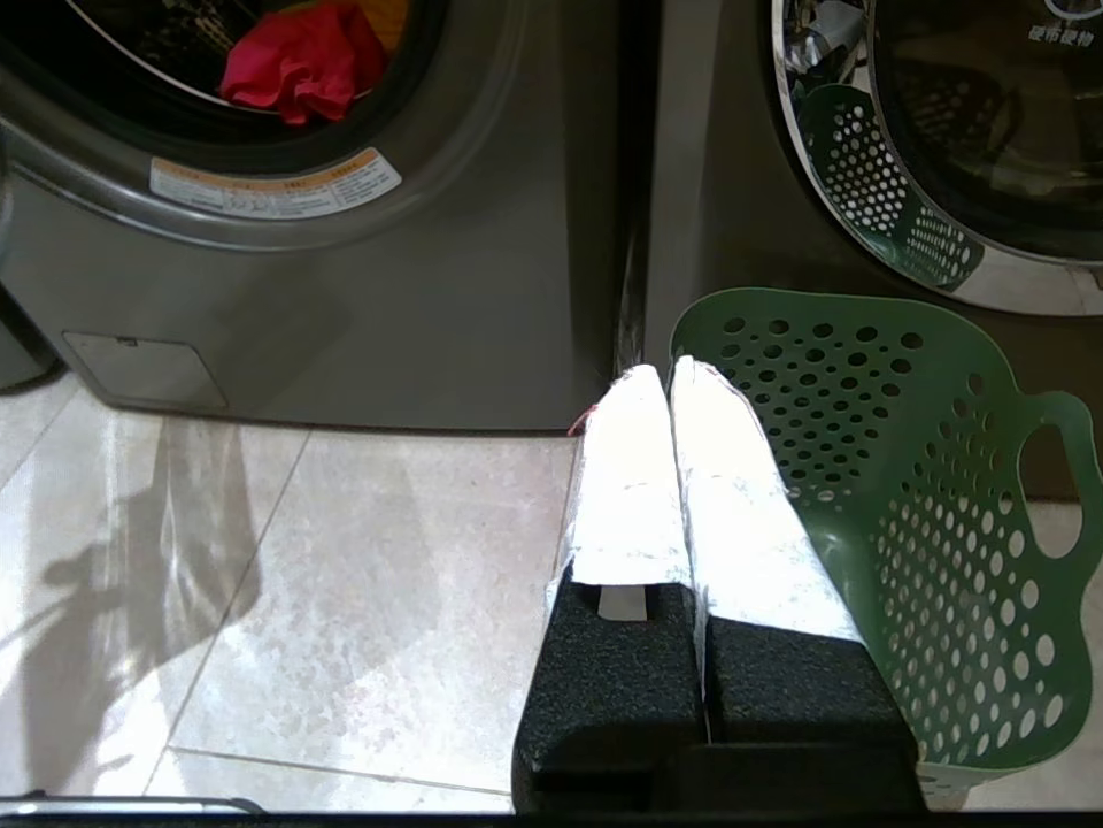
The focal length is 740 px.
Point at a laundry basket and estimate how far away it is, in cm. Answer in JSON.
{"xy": [876, 383], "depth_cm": 68.5}
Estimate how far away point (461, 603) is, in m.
0.793
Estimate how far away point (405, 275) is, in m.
0.723
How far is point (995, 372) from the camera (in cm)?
58.6
